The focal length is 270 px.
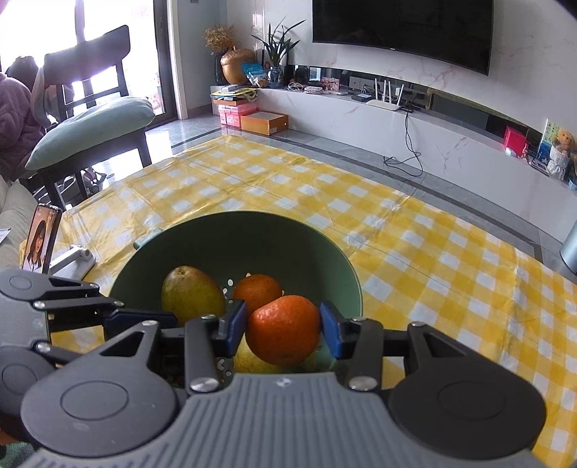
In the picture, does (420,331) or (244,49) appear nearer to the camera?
(420,331)

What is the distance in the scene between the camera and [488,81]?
3.333ft

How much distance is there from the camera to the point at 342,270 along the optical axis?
0.697 ft

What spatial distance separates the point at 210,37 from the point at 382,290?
249.9 centimetres

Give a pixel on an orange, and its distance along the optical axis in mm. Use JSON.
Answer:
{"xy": [283, 329], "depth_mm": 122}

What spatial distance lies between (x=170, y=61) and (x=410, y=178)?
234.6cm

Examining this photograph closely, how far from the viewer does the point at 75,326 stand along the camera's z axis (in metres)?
0.126

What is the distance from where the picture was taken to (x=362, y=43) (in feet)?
4.362

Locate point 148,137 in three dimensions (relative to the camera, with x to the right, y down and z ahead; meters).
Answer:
(-1.202, -0.924, 2.036)

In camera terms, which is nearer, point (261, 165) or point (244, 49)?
point (261, 165)

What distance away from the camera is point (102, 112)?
2.062 feet

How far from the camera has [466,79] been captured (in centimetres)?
111.0

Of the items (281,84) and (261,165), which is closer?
(261,165)

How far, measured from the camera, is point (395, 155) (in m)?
1.481

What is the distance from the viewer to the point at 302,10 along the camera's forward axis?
1432 millimetres

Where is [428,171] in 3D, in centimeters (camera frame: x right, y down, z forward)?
(84.4, -41.5, 139.7)

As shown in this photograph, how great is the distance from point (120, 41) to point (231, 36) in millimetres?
1507

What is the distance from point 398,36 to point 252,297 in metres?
1.731
